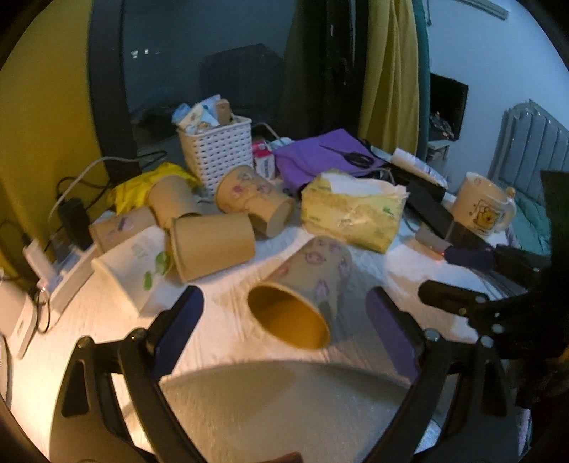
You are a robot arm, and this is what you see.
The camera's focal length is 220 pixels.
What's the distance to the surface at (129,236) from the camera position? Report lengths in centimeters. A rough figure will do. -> 19 cm.
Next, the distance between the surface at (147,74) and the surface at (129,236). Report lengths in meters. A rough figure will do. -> 0.32 m.
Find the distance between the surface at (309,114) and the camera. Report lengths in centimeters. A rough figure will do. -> 87 cm.
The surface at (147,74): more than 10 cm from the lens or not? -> Yes.
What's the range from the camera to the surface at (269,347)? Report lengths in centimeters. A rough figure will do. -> 17 cm.
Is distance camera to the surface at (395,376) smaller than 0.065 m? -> No.
